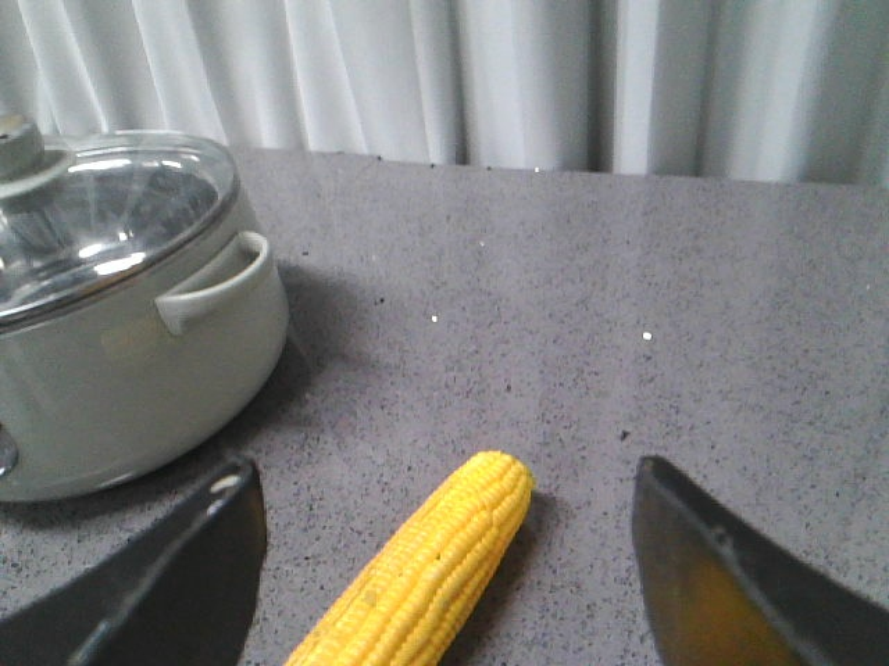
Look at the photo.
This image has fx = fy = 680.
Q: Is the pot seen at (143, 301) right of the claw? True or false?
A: false
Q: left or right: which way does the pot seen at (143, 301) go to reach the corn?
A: right
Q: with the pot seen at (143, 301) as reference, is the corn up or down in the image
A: down
